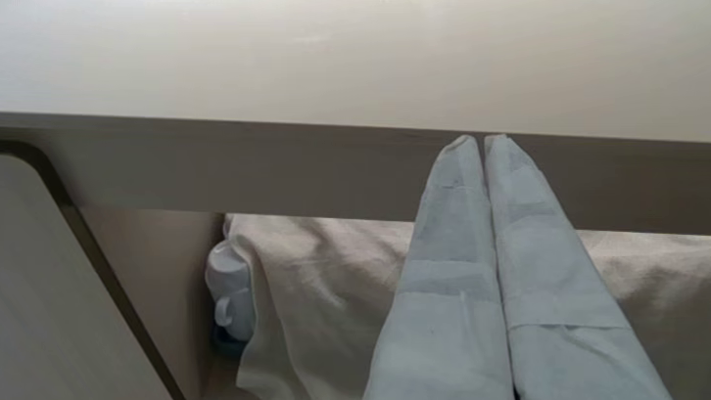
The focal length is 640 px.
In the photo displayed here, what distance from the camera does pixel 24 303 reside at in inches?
26.02

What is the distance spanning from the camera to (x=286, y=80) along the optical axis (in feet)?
1.59

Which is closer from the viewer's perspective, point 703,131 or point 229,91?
point 703,131

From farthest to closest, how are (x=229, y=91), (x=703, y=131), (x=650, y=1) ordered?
1. (x=650, y=1)
2. (x=229, y=91)
3. (x=703, y=131)

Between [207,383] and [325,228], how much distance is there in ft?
0.87

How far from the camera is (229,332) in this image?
0.86 meters

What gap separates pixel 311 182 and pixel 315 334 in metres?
0.37

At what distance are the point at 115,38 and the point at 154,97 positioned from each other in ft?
0.33

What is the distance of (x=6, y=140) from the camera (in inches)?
20.16

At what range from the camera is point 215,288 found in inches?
31.21

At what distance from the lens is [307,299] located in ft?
2.60

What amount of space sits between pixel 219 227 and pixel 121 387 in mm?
218

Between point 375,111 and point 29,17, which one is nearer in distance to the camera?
point 375,111

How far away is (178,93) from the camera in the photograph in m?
0.48

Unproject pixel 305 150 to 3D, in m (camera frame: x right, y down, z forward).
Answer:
(-0.035, -0.036, 0.462)

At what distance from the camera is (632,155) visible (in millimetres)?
420

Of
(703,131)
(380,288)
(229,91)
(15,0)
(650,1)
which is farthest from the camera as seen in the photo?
(380,288)

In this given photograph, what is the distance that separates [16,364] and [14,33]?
0.39 metres

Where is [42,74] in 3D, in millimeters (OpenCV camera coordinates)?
(-235, -95, 511)

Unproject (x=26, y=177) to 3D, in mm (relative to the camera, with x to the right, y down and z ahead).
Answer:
(-250, -18, 519)

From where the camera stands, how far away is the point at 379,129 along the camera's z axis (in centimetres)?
43.9

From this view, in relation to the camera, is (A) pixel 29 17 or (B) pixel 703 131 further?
(A) pixel 29 17

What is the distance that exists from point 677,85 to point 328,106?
25.8 centimetres
